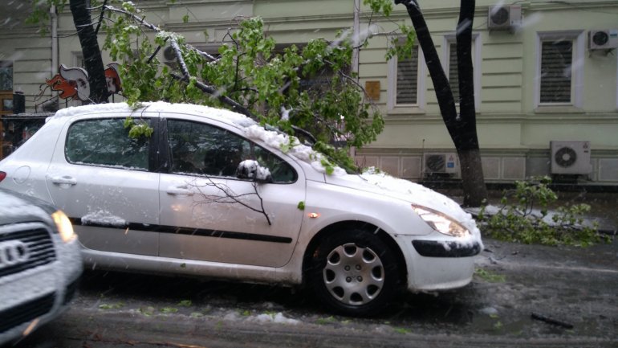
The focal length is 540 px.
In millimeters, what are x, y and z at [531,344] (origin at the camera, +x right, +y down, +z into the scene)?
(1557, 1189, 3799)

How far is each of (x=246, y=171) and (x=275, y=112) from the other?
1360mm

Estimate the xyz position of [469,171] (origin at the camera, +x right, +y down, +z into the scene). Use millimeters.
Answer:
(2930, -44, 9945)

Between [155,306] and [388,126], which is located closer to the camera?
[155,306]

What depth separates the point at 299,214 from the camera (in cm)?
429

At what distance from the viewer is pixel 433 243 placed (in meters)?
4.14

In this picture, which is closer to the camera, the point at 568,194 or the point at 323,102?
the point at 323,102

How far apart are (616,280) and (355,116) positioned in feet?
11.2

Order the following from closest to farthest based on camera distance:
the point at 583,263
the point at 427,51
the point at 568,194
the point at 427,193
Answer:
1. the point at 427,193
2. the point at 583,263
3. the point at 427,51
4. the point at 568,194

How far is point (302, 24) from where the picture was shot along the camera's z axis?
47.6ft

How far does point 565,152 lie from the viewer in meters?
12.6

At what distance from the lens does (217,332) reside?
3945 mm

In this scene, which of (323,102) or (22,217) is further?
(323,102)

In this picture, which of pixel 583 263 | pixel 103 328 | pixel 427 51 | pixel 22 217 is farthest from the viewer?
pixel 427 51

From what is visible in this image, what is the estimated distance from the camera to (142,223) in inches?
178

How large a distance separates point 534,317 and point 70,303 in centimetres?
345

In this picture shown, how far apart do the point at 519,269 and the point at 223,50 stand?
399cm

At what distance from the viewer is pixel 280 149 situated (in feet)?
14.8

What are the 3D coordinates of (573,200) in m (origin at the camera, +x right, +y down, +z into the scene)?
(5.86, 0.59, 12.05)

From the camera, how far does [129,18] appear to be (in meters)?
7.28

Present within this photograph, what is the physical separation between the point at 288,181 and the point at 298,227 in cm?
39

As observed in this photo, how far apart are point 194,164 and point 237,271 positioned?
97 cm

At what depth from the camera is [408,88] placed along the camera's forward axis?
14.0m
